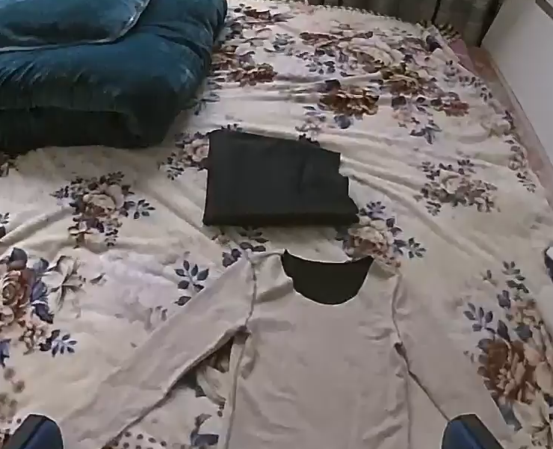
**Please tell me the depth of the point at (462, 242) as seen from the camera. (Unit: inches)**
It's roughly 34.3 inches from the lens.

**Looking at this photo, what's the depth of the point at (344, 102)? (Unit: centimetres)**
That's 111.0 centimetres.

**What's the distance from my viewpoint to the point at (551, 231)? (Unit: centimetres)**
It's about 91.6 centimetres away.

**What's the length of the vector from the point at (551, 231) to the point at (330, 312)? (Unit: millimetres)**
587 millimetres or so.

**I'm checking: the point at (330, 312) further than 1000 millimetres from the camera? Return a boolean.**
False

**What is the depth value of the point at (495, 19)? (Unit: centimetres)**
About 147.3 centimetres.

